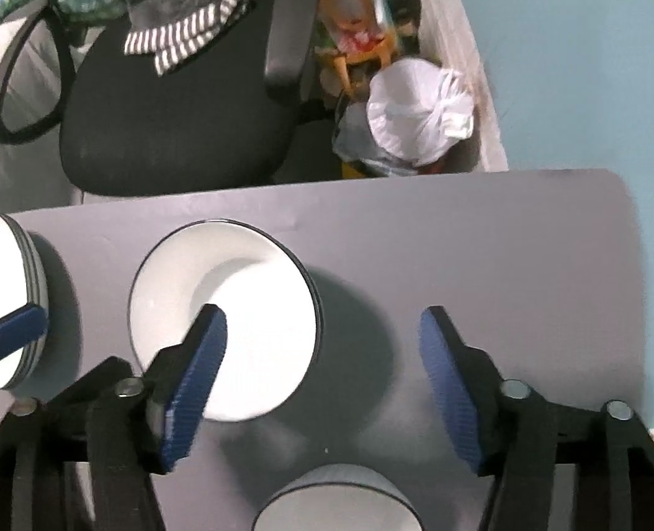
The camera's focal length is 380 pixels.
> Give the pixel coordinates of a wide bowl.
(239, 312)
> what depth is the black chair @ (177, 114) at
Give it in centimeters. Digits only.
52.8
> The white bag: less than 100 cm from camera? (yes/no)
Yes
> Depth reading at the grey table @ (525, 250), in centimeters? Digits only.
24.8
